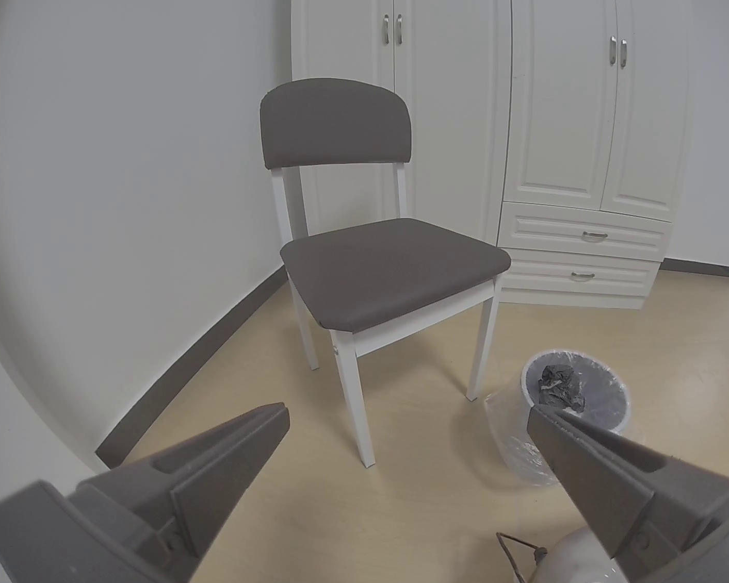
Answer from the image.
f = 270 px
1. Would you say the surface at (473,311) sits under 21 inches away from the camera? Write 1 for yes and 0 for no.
0
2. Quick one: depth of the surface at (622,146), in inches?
~23.6 inches
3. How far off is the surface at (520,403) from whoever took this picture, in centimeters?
~41.4 centimeters
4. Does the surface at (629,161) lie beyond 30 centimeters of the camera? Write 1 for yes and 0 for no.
1
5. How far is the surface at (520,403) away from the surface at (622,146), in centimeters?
~98.4 centimeters
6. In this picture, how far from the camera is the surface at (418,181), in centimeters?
~92.0 centimeters
